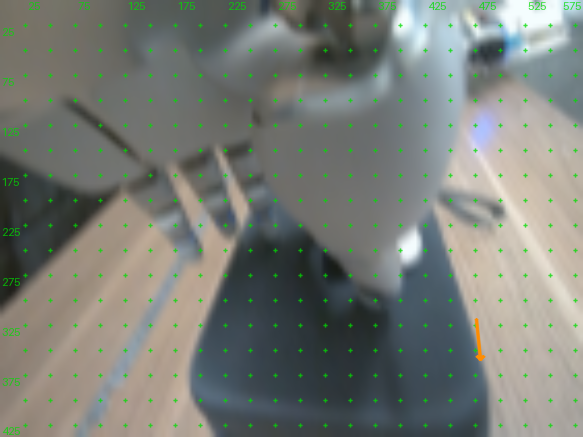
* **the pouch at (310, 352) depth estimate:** 13.5 cm
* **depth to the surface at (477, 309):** 20.0 cm
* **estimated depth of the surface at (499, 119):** 36.5 cm
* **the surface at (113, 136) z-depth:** 6.4 cm
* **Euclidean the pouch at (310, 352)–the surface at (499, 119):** 40.2 cm
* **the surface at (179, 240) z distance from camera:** 11.9 cm
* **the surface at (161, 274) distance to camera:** 33.0 cm
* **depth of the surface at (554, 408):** 15.2 cm
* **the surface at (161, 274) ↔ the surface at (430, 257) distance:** 29.8 cm
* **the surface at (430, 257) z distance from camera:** 15.3 cm
